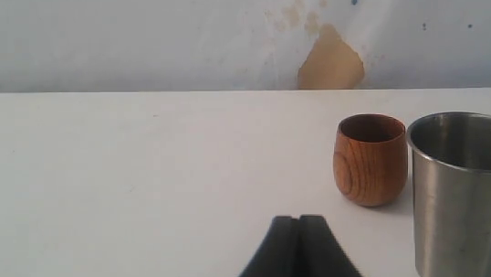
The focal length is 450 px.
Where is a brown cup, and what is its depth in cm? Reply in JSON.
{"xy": [370, 159], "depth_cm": 40.6}
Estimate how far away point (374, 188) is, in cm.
42.1
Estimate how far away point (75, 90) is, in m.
0.776
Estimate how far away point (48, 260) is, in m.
0.393
